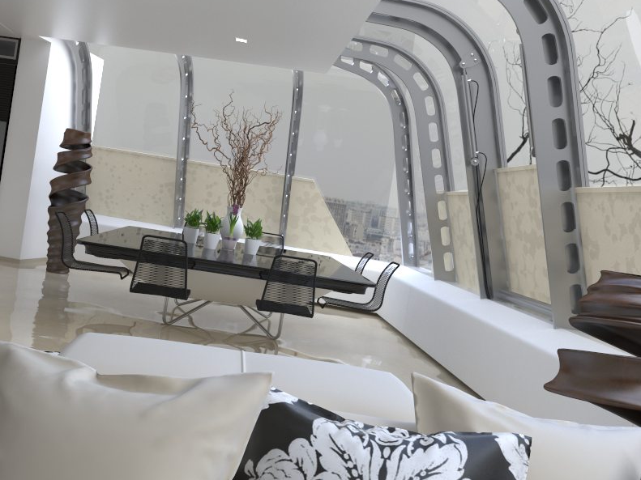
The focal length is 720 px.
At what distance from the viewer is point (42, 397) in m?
1.28

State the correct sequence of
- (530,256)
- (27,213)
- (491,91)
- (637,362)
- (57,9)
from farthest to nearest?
(27,213) → (57,9) → (491,91) → (530,256) → (637,362)

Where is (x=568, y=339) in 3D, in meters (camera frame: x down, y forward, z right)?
(0.67, 4.83, 1.66)

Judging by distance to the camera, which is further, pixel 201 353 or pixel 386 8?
pixel 386 8

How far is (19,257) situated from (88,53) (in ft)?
9.84

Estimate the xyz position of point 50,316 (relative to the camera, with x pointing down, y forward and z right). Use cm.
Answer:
(67, 632, -238)

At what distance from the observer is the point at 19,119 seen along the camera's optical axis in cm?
930

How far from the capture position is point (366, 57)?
26.1 feet

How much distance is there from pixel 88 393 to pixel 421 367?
222 inches

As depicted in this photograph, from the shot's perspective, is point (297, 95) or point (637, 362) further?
point (297, 95)

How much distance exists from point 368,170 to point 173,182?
2820 millimetres

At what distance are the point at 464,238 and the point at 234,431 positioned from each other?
6650 millimetres

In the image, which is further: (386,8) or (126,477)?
(386,8)

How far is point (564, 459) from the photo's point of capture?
1.45m

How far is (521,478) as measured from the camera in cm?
137

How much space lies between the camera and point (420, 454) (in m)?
1.31

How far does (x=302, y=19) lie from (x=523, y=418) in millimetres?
5217

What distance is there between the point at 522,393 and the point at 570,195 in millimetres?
1434

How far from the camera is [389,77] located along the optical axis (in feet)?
30.2

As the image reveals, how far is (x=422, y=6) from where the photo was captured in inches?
250

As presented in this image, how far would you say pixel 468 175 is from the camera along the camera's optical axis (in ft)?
21.7

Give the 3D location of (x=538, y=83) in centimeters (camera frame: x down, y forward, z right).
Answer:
(-109, 503, 152)

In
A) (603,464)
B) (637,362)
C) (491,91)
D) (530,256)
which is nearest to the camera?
(603,464)
